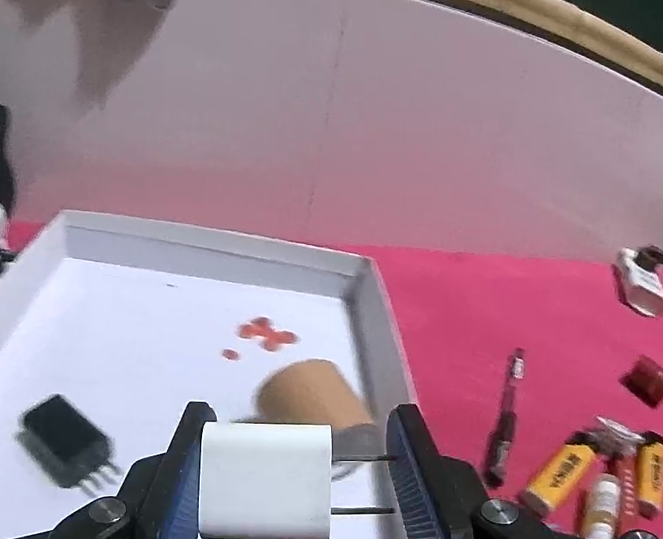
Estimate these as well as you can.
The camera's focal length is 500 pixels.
**Could you check if the pen seen at (505, 426) is closer to the camera than 13 cm? True or false?**
false

**Could you check if the white tray seen at (372, 287) is closer to the camera than 70 cm? True or false?**
true

**Could you check if the black charger seen at (63, 438) is closer to the camera than 30 cm? True or false?**
true

**Could you check if the spot at pixel (356, 109) is closer to the camera than 90 cm? True or false?**
true

**Could you check if the red cap seen at (649, 379) is closer to the camera than 20 cm? True or false?**
false

**Could you check if the white charger plug seen at (266, 483) is closer to the camera than 5 cm? True or false?**
false

**closer to camera: the small dropper bottle seen at (603, 503) or the power strip seen at (643, 283)?**
the small dropper bottle

**Tell me which of the brown tape roll seen at (315, 398) and the spot at pixel (81, 136) is more distant from the lens.**
the spot at pixel (81, 136)

